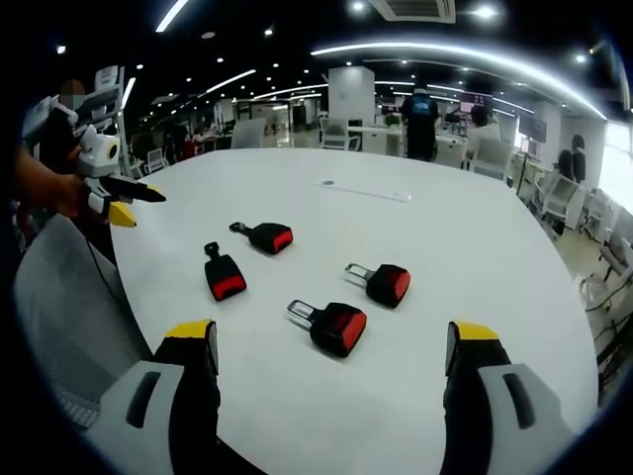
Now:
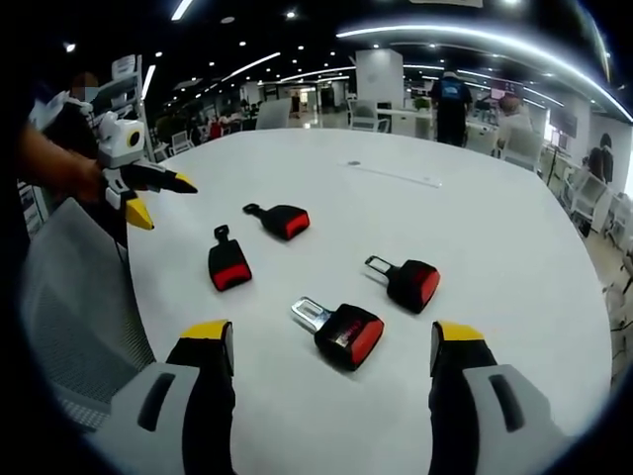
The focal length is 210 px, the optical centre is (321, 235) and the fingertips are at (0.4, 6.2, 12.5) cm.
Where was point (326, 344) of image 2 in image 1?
[320, 336]
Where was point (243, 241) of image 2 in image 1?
[235, 256]
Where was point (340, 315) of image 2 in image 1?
[329, 312]
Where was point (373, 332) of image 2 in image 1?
[359, 324]
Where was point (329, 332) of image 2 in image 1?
[322, 327]
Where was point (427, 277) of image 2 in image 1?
[399, 278]
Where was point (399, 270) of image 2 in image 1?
[374, 274]
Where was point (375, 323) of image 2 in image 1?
[359, 316]
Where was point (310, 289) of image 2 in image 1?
[300, 293]
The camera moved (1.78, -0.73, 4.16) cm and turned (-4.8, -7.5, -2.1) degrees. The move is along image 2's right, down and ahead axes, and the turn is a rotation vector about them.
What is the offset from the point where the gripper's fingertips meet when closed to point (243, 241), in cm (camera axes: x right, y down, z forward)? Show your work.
In image 1: (235, 256)
Lens distortion: too large to triangulate
Depth: about 32.6 cm
Right of the camera: about -12.7 cm
Down from the camera: about 1.1 cm
Offset = (right, down, depth) - fingertips = (-12.7, 1.1, 32.6) - (0.4, 6.2, 12.5) = (-13.1, -5.1, 20.1) cm
Between the fingers? no
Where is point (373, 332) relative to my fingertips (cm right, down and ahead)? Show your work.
In image 1: (359, 324)
Lens distortion: too large to triangulate
Depth: about 16.4 cm
Right of the camera: about 4.5 cm
Down from the camera: about 8.5 cm
Offset = (right, down, depth) - fingertips = (4.5, 8.5, 16.4) - (0.4, 6.2, 12.5) = (4.1, 2.3, 3.9) cm
Between the fingers? no
